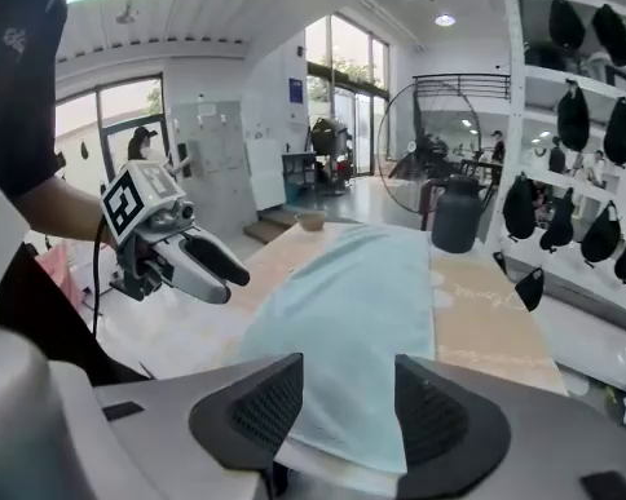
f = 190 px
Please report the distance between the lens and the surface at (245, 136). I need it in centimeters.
Roughly 257.9 centimeters.
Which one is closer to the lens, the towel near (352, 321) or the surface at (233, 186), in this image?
The towel near (352, 321).
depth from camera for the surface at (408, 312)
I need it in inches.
Roughly 12.2 inches.
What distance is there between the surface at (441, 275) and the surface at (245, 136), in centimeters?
Roughly 304.7 centimeters.
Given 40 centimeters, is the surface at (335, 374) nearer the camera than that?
Yes.
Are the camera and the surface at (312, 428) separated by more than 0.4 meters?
No.
